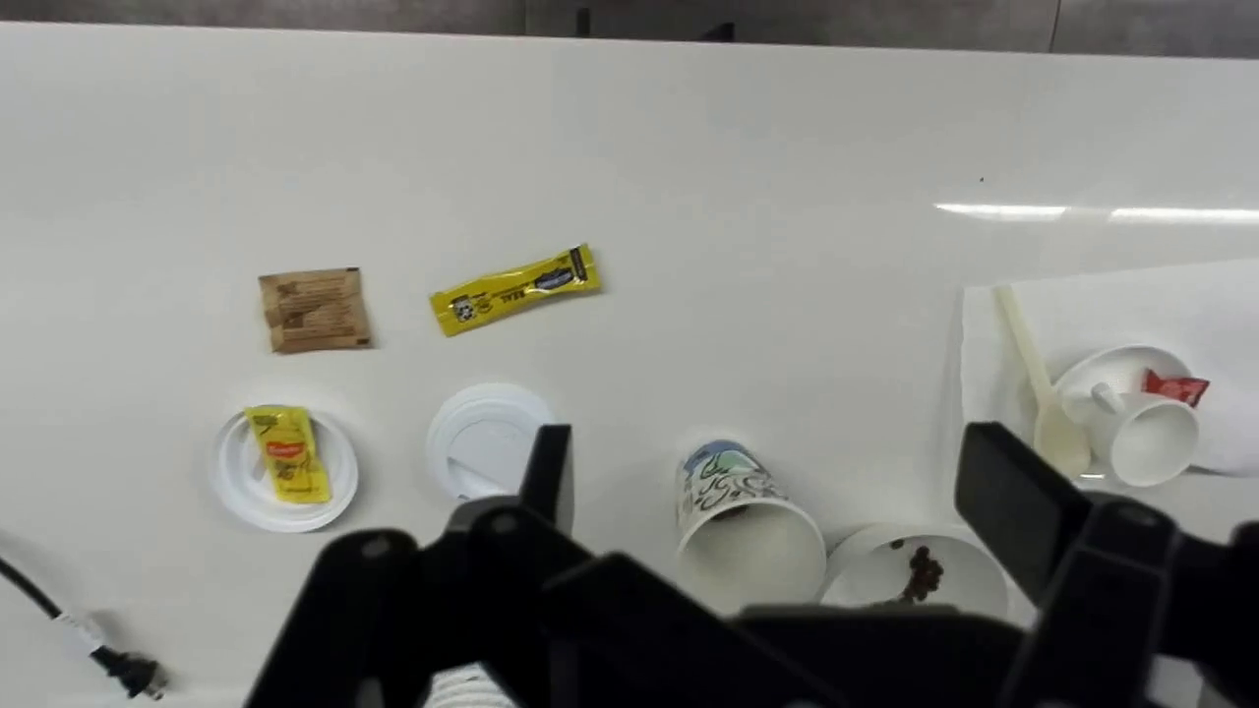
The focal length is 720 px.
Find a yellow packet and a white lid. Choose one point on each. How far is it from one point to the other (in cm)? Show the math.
Yellow packet: at (500, 293), depth ~ 46.6 cm
White lid: at (492, 416), depth ~ 48.0 cm
Difference across the image ~ 8.1 cm
Depth difference = 48.0 - 46.6 = 1.4 cm
Distance = sqrt(difference across the image**2 + depth difference**2) = sqrt(8.1**2 + 1.4**2) = 8.2 cm
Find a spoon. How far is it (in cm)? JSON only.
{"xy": [1059, 443], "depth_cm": 51.1}
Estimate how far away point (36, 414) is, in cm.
47.4
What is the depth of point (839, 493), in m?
0.537
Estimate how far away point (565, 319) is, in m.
0.479
